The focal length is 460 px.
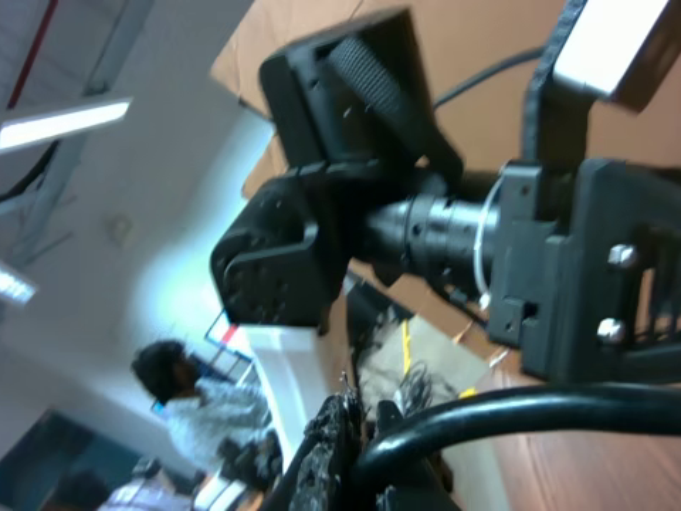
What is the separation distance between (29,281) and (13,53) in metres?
2.012

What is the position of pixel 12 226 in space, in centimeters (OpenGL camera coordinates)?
(-277.1, 24.8, -406.7)

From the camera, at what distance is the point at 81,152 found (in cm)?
401.2

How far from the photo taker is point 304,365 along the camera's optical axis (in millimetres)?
270

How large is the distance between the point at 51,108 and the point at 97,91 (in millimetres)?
708

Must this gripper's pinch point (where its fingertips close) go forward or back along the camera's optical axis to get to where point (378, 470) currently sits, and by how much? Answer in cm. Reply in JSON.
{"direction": "back", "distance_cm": 2.7}

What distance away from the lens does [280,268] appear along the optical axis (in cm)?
23.0

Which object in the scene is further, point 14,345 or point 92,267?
point 14,345

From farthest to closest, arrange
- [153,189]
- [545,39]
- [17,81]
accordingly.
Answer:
1. [153,189]
2. [17,81]
3. [545,39]

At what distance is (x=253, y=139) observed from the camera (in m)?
3.843

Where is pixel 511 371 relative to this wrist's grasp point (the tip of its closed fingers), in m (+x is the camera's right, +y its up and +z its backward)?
(0.356, -0.210, -0.855)

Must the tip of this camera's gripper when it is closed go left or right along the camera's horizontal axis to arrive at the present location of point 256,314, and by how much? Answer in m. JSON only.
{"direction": "left", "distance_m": 0.051}

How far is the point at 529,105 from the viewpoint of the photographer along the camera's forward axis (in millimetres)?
157

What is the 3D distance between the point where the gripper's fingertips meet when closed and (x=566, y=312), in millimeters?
68

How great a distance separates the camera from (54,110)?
10.003 ft

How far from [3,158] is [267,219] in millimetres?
4245

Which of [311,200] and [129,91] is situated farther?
[129,91]

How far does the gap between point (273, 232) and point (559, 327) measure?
0.149m

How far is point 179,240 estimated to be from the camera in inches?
167.76

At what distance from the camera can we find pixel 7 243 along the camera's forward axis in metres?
4.179

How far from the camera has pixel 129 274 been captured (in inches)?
174.45

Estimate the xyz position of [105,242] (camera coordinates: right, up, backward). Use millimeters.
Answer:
(-2124, 124, -4323)

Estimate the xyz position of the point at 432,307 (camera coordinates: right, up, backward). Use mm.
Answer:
(195, -109, -964)

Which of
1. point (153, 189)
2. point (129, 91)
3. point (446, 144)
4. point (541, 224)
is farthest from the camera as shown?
point (153, 189)

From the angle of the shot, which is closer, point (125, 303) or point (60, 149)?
point (60, 149)

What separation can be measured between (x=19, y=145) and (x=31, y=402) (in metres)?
3.369

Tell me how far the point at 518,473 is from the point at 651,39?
31.70 inches
